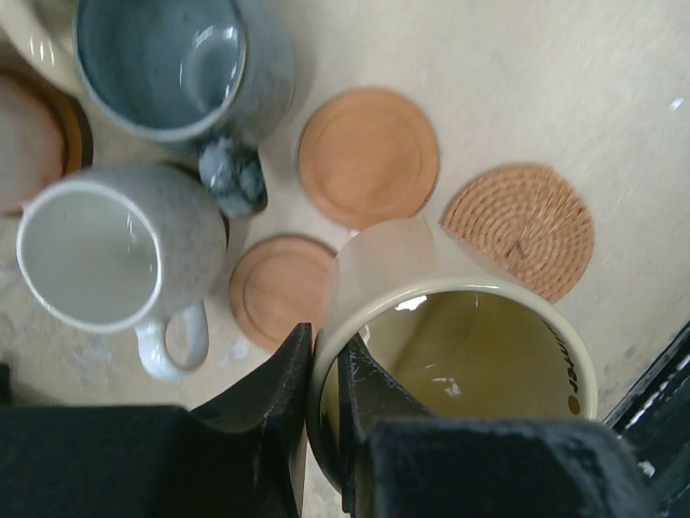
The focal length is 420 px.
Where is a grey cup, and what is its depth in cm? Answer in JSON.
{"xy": [108, 248], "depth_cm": 26.2}
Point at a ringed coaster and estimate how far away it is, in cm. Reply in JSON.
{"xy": [280, 289], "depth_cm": 29.5}
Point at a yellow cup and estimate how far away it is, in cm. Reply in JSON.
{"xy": [464, 356], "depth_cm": 18.8}
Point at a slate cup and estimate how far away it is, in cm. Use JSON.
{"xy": [178, 59], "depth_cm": 24.8}
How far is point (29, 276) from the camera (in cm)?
21.3
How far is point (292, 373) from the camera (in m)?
0.10
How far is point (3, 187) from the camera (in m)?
0.24
